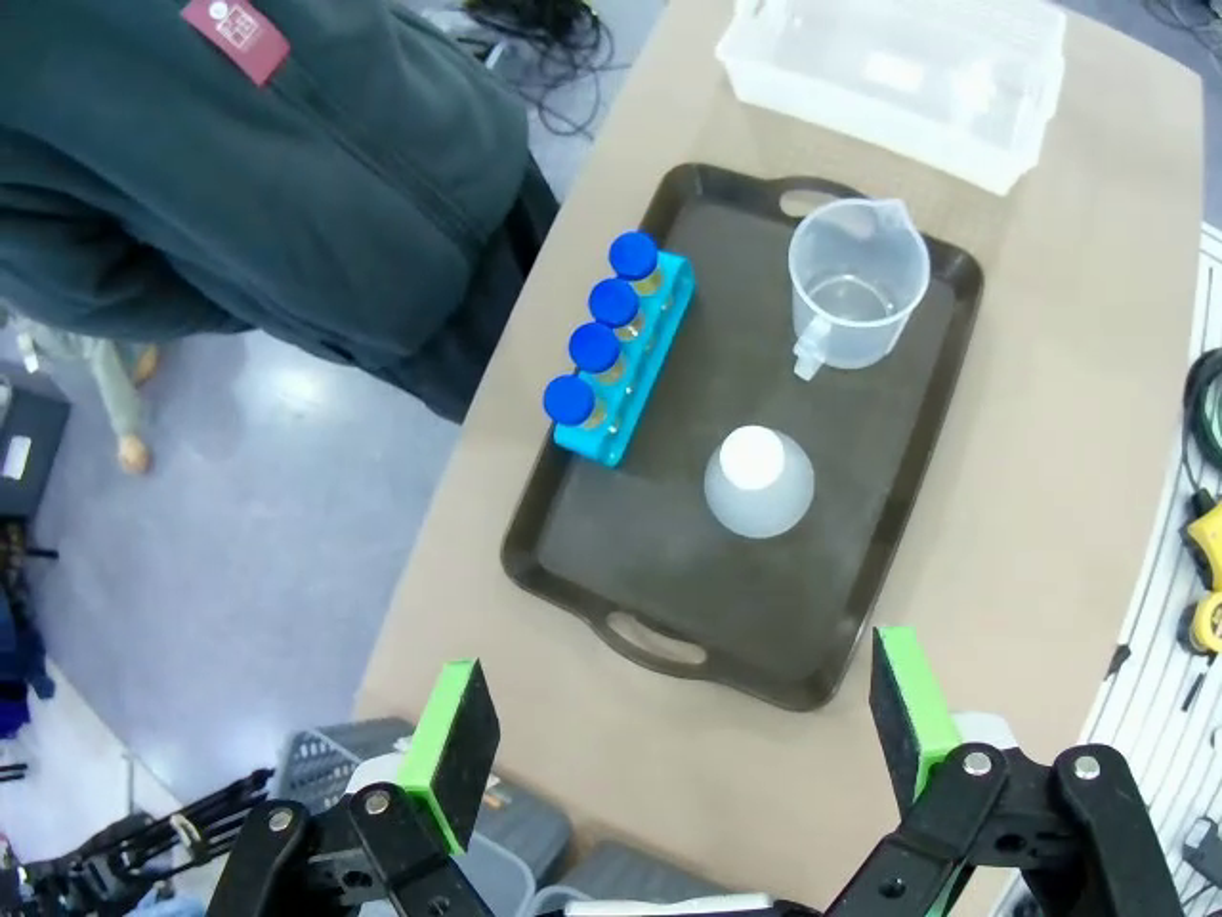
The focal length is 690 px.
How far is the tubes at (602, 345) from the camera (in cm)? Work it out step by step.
Actual size ≈ 3.3 cm
Edges: (585, 371), (612, 332)
Size in the image = sqrt((612 - 585)^2 + (371 - 332)^2) = 47 px
Depth = focal length * actual size / size in the image = 690 * 3.3 / 47 = 48.4 cm
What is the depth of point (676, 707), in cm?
53.3
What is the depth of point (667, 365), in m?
0.569
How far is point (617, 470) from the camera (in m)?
0.567
